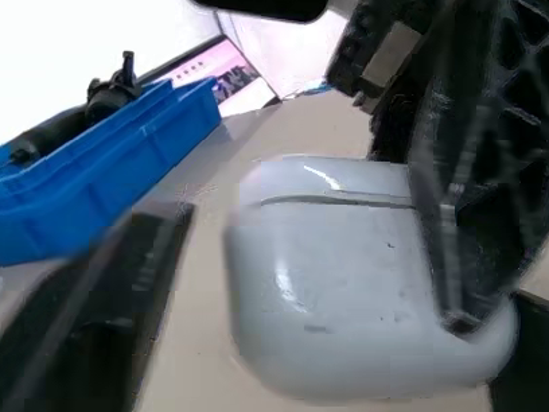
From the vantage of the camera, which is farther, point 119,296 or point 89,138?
point 89,138

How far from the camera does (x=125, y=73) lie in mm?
618

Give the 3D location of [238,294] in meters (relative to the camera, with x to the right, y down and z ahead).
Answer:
(-0.005, 0.013, 0.079)

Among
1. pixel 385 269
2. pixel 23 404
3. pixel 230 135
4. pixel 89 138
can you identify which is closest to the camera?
pixel 23 404

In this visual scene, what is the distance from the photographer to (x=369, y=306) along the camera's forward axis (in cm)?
7.6

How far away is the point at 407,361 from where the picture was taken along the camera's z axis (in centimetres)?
7.6

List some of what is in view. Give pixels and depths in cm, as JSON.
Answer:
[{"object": "earbud case", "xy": [345, 275], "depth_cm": 7.8}]

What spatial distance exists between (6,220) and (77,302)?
0.424 meters

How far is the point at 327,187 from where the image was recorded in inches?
3.43

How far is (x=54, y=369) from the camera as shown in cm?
6.4

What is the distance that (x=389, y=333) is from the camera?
0.246 feet

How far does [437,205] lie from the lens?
7.8 centimetres

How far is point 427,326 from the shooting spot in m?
0.077

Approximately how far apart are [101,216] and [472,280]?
0.435 meters

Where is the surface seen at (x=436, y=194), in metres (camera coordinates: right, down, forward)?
(0.025, -0.002, 0.080)

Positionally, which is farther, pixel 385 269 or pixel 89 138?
pixel 89 138

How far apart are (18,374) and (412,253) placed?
57 mm
